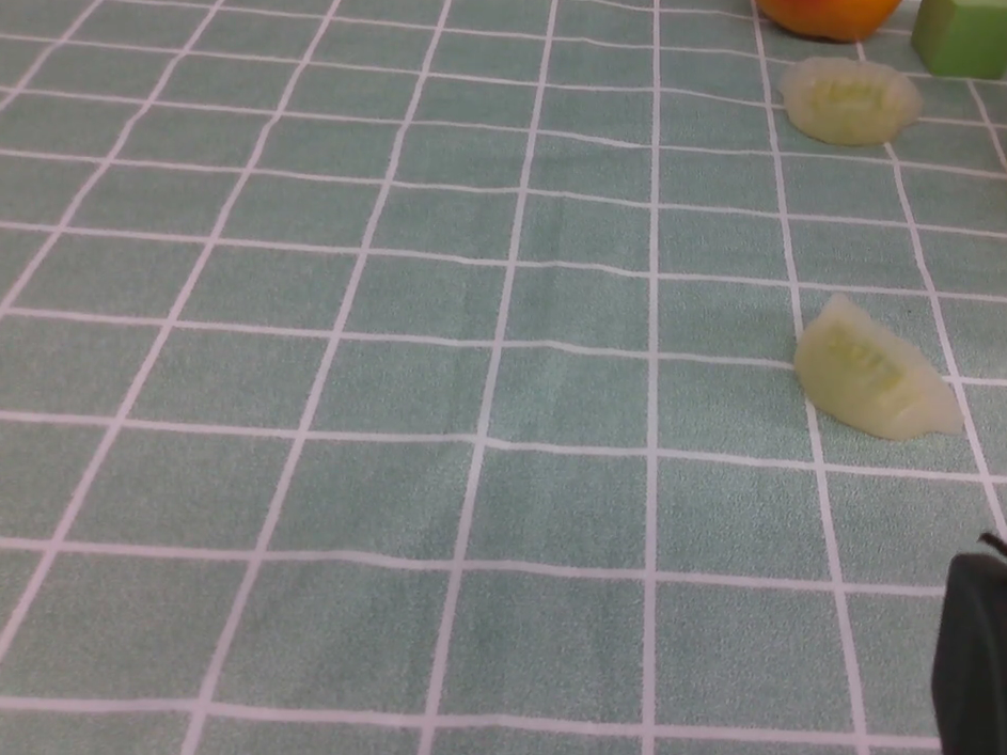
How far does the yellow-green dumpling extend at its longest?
52 mm
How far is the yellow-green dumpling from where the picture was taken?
293 mm
